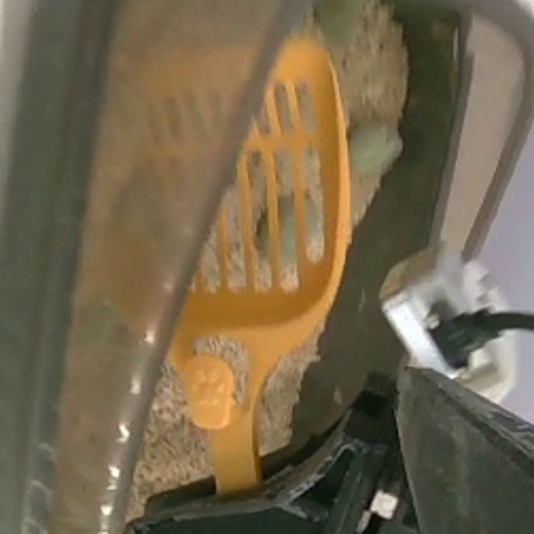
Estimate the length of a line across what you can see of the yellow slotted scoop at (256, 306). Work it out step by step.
True size ≈ 14.0 cm
Edge pixels: (208, 436), (338, 89)
Size in the image = sqrt((338 - 208)^2 + (436 - 89)^2) = 371 px
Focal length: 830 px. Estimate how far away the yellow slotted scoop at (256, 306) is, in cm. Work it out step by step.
Depth = focal length * true size / size in the image = 830 * 14.0 / 371 = 31.3 cm
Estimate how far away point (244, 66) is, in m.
0.24
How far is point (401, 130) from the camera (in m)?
0.45
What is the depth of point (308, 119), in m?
0.29
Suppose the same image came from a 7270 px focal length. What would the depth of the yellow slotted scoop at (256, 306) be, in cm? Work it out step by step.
Depth = focal length * true size / size in the image = 7270 * 14.0 / 371 = 274.3 cm
